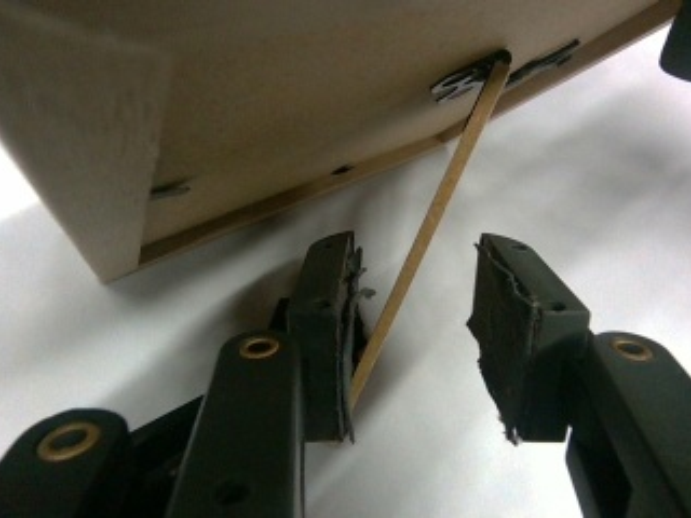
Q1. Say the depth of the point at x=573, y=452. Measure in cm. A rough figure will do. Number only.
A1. 7

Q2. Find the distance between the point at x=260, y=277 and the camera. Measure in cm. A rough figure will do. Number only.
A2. 13

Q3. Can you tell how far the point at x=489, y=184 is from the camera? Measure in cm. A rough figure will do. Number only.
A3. 17

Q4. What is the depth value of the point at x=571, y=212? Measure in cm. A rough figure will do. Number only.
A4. 17

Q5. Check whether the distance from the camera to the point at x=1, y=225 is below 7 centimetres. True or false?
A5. false

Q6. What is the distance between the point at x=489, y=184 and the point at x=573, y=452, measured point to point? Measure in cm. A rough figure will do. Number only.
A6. 12

